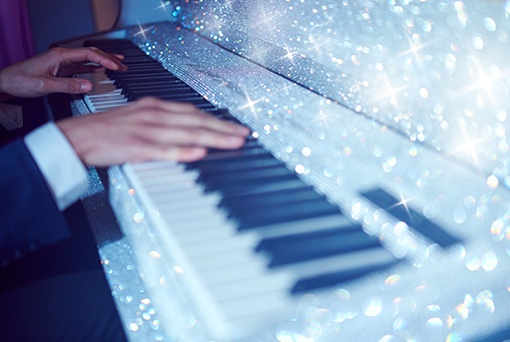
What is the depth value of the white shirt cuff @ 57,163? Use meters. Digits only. 0.445
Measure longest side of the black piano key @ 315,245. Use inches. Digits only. 3.6
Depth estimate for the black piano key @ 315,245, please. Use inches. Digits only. 13.7
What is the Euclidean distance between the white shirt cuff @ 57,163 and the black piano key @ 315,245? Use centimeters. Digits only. 26.2
